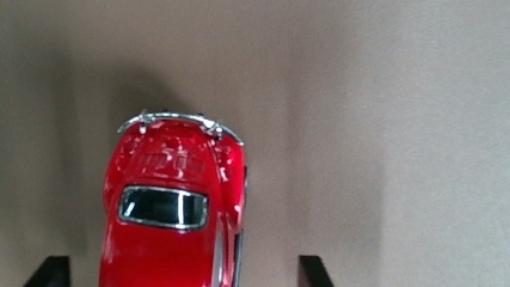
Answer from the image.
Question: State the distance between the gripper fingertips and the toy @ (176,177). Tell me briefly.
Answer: Straight-line range from the fingertips to the toy @ (176,177): 0.052 metres.

